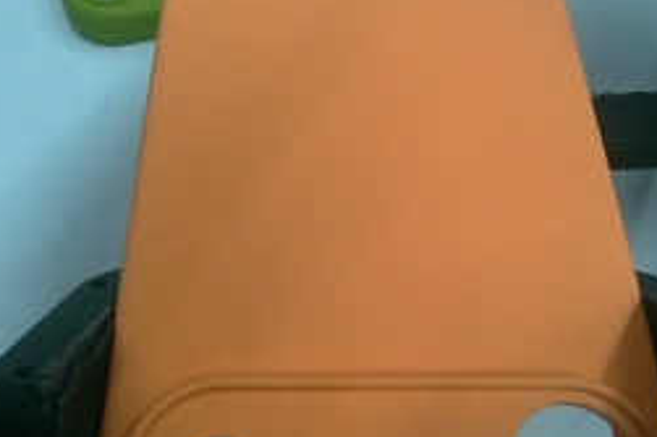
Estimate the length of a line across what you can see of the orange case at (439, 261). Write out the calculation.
True size: about 6.9 cm
Opposite edges: (126, 261), (629, 261)
Apparent size = 629 - 126 = 503 px
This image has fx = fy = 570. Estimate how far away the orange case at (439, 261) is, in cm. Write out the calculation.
Depth = focal length * true size / apparent size = 570 * 6.9 / 503 = 7.8 cm
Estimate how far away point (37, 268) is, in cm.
16.4
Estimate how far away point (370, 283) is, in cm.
7.6
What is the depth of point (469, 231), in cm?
8.1
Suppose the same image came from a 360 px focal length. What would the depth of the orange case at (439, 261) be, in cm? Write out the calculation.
Depth = focal length * true size / apparent size = 360 * 6.9 / 503 = 4.9 cm
